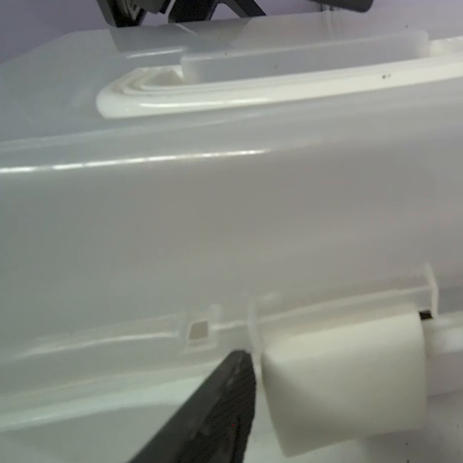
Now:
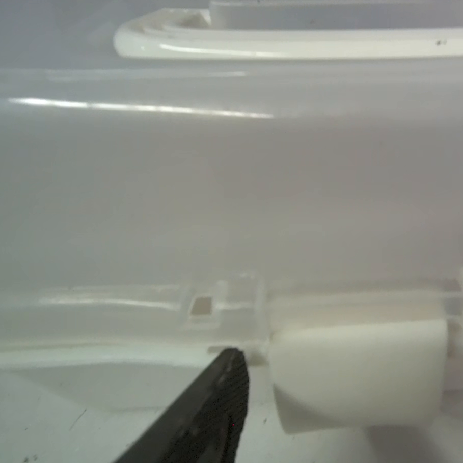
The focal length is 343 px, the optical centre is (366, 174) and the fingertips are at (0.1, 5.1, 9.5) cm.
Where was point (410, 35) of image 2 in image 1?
[361, 71]
